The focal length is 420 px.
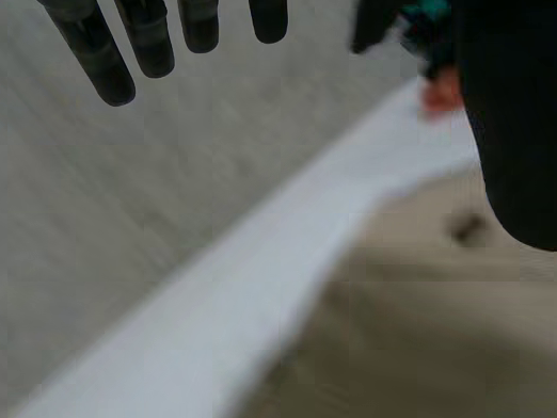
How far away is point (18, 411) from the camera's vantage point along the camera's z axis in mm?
571

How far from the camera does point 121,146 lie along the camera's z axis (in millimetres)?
639

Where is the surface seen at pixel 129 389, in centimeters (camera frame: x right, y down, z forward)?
(-15.0, 18.2, 42.3)

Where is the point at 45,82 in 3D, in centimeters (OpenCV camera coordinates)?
(-33.2, -18.0, 59.1)

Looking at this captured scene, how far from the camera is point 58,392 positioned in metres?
0.545

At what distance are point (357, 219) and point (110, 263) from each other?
1.278 feet

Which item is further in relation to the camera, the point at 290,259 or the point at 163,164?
the point at 163,164

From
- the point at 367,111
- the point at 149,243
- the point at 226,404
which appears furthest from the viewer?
the point at 367,111

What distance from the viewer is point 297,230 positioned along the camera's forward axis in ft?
1.716

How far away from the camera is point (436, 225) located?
0.344 metres

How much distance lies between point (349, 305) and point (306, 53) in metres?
0.604

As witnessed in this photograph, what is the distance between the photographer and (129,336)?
565mm

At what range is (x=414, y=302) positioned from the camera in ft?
0.920

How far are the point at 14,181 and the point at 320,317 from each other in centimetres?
48.0

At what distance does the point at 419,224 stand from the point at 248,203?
415mm

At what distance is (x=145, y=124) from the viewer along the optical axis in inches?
25.83

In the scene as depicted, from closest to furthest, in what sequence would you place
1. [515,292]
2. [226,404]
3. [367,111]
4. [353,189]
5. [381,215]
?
1. [515,292]
2. [226,404]
3. [381,215]
4. [353,189]
5. [367,111]

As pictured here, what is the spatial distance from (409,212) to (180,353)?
26.3 cm

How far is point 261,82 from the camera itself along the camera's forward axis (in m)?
0.751

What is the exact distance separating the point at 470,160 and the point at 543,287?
0.675ft

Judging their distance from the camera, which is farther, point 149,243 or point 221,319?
point 149,243

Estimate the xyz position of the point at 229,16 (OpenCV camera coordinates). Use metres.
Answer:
(-0.085, -0.337, 0.724)

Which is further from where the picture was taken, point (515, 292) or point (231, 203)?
point (231, 203)
